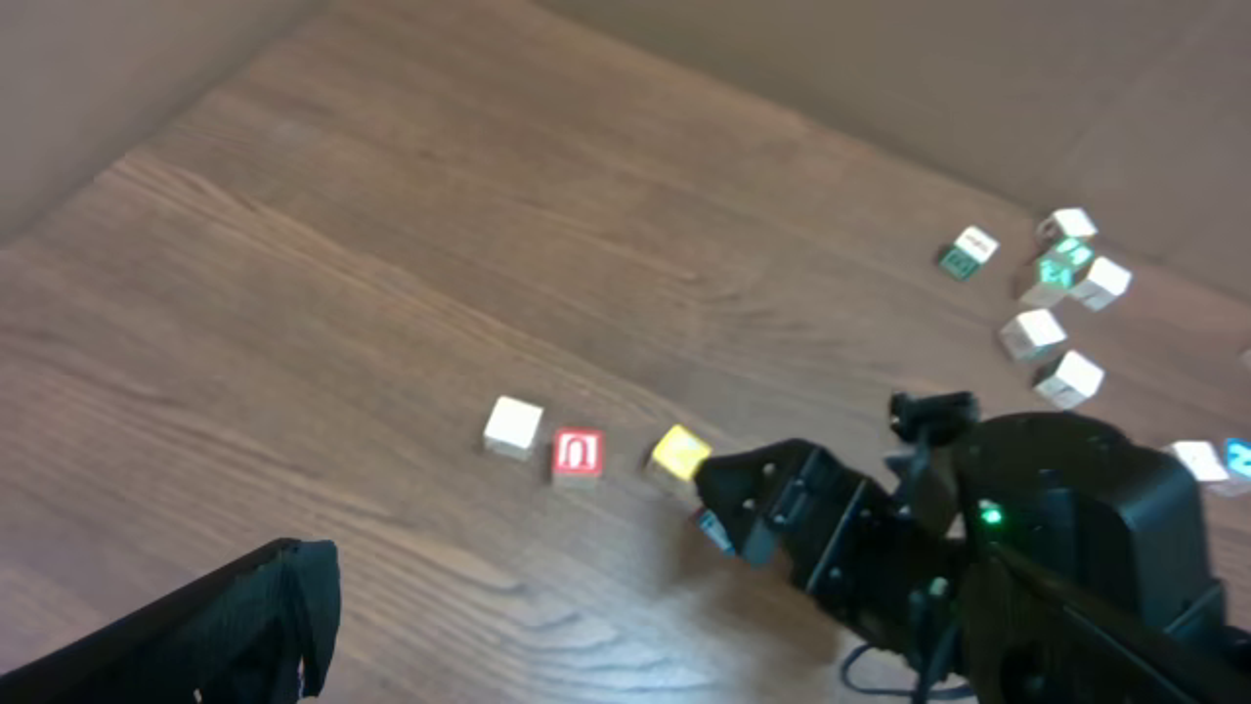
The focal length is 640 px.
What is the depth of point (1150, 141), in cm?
53.7
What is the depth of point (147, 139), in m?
0.527
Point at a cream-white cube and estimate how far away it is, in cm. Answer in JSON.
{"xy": [1070, 378], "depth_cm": 49.7}
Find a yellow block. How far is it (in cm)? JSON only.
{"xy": [679, 439], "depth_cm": 42.6}
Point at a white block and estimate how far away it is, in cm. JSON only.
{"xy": [1031, 335], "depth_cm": 51.2}
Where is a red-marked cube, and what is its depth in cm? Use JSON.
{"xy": [579, 442], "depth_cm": 41.5}
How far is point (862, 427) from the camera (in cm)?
48.5
